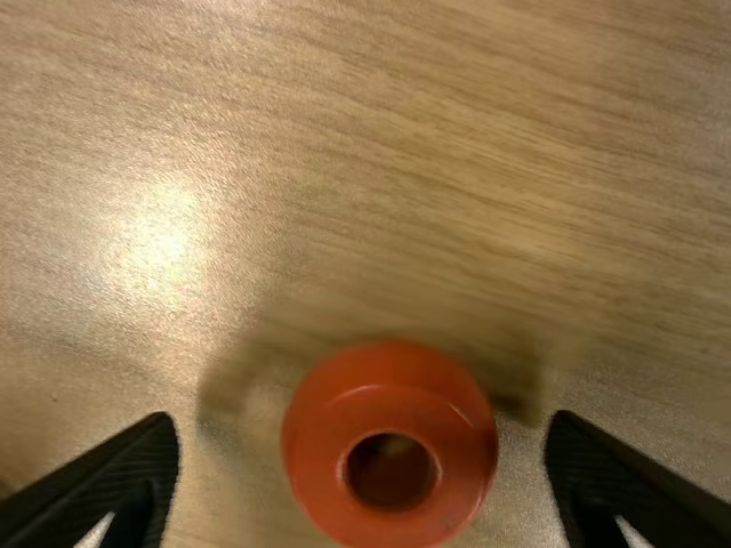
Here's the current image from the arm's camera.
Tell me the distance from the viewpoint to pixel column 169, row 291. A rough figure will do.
about 10 centimeters
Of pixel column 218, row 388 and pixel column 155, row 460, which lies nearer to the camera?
pixel column 155, row 460
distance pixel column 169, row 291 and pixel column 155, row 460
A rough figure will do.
about 4 centimeters
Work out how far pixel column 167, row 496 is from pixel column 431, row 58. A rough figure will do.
about 9 centimeters
